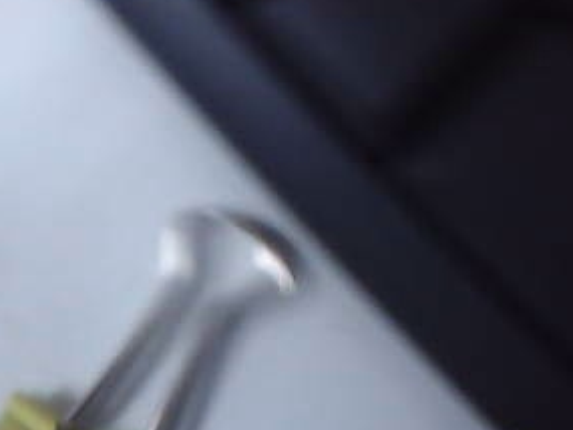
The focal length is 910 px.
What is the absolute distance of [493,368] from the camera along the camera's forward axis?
96 mm

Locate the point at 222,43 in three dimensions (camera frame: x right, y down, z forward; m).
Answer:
(-0.007, -0.019, 0.099)

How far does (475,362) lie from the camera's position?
97mm

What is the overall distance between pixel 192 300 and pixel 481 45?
0.047 meters

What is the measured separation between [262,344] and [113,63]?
0.040 metres

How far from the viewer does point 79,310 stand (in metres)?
0.114

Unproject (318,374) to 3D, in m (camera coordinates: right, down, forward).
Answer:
(0.004, 0.019, 0.111)

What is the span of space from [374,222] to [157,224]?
3.0cm

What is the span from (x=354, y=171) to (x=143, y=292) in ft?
0.109

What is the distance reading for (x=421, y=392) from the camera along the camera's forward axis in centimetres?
11.0

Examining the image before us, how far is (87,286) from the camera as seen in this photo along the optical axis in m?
0.114

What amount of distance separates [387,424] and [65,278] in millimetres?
43

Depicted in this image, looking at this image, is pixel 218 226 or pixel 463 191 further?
pixel 218 226

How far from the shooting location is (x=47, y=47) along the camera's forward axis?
11.7 cm

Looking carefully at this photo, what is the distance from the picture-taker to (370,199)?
0.097 metres

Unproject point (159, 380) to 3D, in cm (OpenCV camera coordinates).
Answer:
(-1.6, 2.0, 11.2)

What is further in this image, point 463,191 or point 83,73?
point 83,73

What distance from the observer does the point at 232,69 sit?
0.326 feet

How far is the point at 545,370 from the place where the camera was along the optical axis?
0.310 ft

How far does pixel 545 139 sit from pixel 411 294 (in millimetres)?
21
